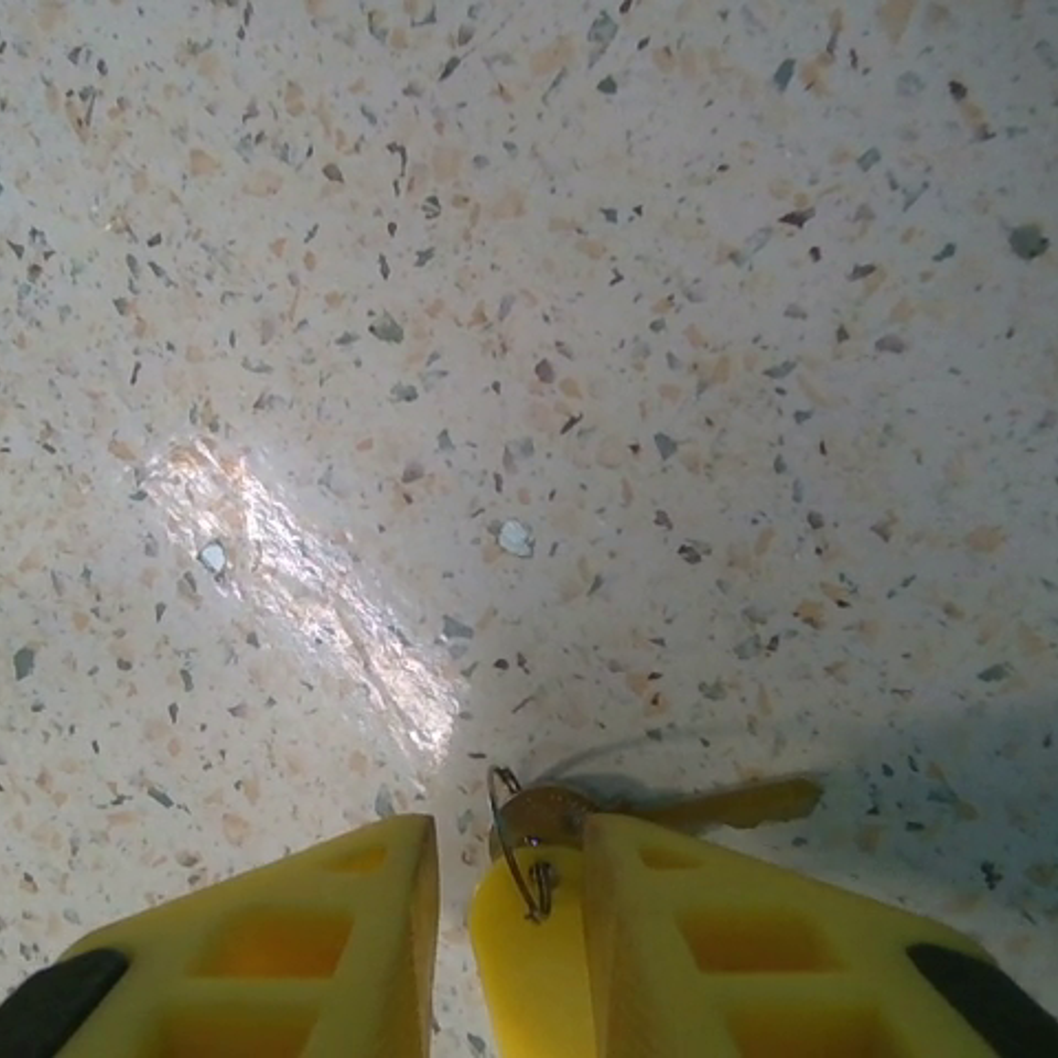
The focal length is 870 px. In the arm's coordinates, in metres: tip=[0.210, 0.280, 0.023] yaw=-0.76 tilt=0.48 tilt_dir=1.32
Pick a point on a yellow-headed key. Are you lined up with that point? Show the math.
Yellow-headed key: pixel (527, 948)
Where the gripper would land: (522, 838)
Offset right in the picture ≈ 0.001 m
Offset up in the picture ≈ -0.011 m
Picture right, in the arm's axes = (cos(yaw), sin(yaw)) = (cos(-0.76), sin(-0.76)) = (0.725, -0.689)
Picture up, in the arm's axes = (-sin(yaw), cos(yaw)) = (0.689, 0.725)
Move = offset right × picture right + offset up × picture up = 0.001 × (0.725, -0.689) + (-0.011) × (0.689, 0.725) = (-0.007, -0.009) m
Target = tip + move = (0.210, 0.280) + (-0.007, -0.009) = (0.203, 0.271) m
Length of the move = √((-0.007)² + (-0.009)²) = 0.011 m
Lined up (within 0.02 m)? 0.011 < 0.02, so yes
